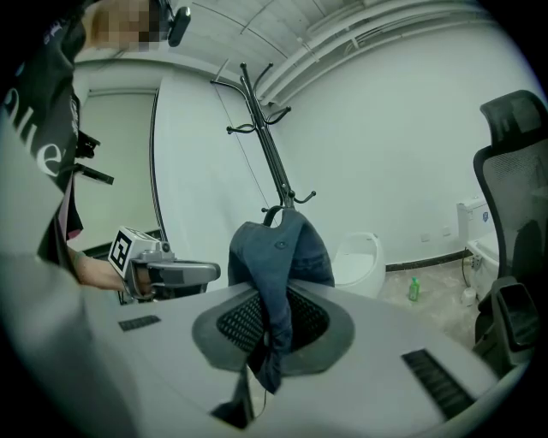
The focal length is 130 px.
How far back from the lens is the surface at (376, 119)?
95.4cm.

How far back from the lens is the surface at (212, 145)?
95.0cm.

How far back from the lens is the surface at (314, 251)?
10.5cm.

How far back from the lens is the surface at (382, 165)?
105.4cm.

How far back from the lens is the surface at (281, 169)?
46.5cm.

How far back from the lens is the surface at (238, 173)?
107.4cm.

